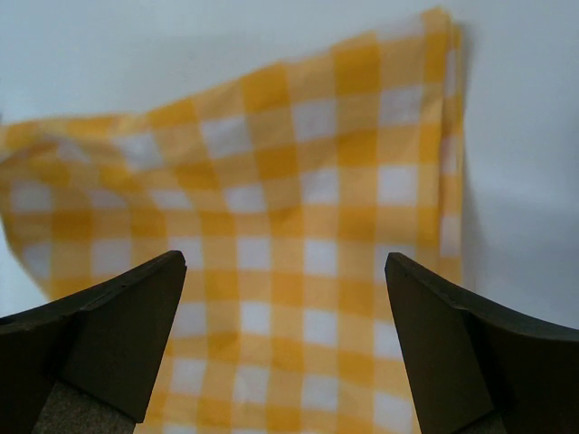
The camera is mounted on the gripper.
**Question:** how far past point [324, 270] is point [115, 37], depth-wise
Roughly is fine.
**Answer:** 85 mm

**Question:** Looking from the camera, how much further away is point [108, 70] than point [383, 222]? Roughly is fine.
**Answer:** 117 mm

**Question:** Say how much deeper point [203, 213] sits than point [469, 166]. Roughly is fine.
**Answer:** 41 mm

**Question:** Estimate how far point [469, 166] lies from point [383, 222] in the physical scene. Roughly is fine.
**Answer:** 63 mm

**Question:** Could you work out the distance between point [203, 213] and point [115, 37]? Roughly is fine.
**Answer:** 214 mm

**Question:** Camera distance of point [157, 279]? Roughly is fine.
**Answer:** 122 mm

